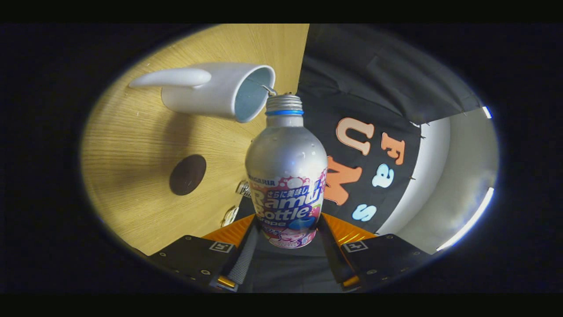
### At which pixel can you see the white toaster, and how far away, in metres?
Can't see any white toaster.

### I'm checking: point column 361, row 127 further than 0.33 m from the camera?
Yes.

### Can you see the silver bottle?
Yes.

### Where in the image do you see a dark round coaster, and how far from the camera (in metres)?
column 188, row 175, 0.208 m

